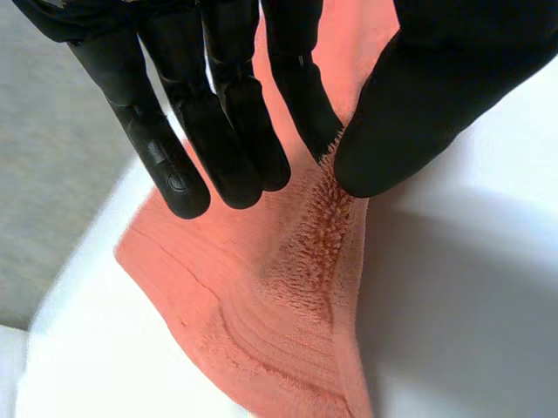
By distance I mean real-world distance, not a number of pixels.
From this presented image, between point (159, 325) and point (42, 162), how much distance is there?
18.43 inches

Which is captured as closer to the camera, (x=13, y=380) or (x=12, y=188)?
(x=13, y=380)

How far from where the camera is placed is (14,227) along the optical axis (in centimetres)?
58.2

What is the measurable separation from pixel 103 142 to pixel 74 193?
10.8cm

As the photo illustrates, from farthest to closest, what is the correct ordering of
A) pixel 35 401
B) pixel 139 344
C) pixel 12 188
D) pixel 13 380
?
pixel 12 188
pixel 13 380
pixel 35 401
pixel 139 344

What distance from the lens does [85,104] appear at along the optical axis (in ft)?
1.97

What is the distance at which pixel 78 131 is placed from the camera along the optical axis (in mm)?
604

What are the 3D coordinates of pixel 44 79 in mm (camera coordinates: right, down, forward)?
(-390, -220, 562)

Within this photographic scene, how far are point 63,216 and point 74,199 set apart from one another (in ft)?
0.12

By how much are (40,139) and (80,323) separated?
0.34 m

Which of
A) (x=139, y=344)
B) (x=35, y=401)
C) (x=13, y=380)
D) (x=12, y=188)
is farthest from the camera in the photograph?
(x=12, y=188)

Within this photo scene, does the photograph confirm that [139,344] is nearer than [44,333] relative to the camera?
Yes

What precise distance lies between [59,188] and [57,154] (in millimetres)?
60

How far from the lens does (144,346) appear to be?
282mm

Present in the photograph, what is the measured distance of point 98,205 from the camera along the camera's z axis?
64.8 cm

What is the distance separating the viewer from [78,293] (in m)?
0.48

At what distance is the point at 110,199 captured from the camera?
0.64m

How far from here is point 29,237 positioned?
0.60 m

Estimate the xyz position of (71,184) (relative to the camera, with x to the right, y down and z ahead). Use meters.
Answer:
(-0.378, -0.050, 0.615)

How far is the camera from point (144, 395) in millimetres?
249

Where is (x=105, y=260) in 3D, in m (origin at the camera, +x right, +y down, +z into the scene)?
(-0.242, 0.068, 0.471)

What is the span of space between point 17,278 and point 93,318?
323 millimetres
